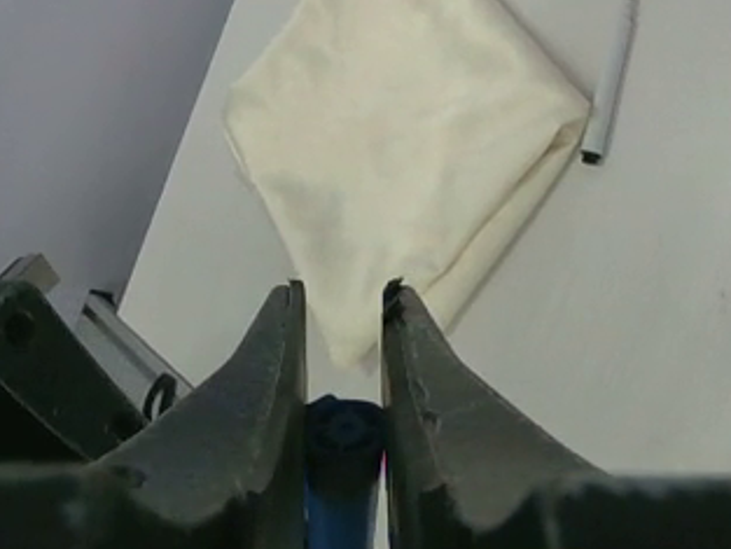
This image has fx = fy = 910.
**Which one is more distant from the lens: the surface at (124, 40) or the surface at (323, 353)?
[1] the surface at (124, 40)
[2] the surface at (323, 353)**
1

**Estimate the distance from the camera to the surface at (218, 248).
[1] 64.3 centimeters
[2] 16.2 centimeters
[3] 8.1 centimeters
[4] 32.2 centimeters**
1

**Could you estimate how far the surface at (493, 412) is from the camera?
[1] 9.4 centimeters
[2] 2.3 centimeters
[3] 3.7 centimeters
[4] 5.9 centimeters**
1

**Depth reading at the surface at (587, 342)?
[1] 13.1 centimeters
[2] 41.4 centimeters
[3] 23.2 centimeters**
2

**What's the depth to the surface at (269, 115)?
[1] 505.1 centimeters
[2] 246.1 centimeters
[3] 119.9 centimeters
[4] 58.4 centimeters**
4

